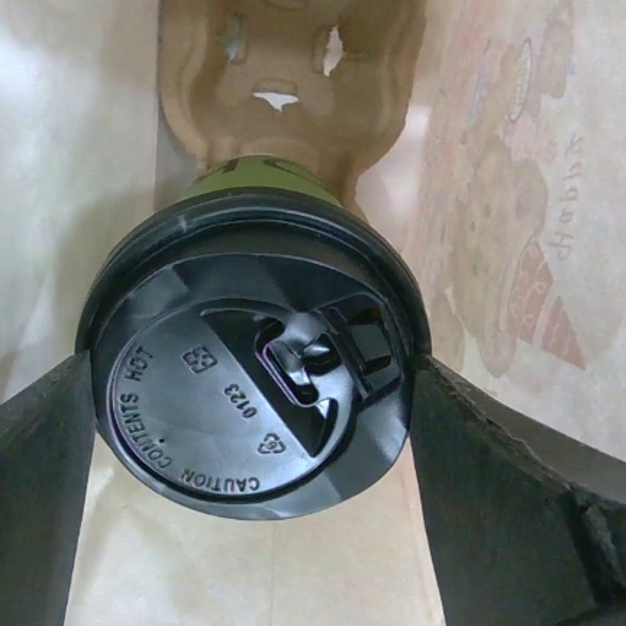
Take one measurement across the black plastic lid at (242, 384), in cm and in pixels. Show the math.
Actual size ≈ 8.1 cm
Opposite edges: (210, 512), (291, 193)
Size in pixels = √((291 − 210)² + (512 − 193)²) = 329 px
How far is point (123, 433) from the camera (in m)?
0.150
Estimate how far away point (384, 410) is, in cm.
14.3
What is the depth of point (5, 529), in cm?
9.0
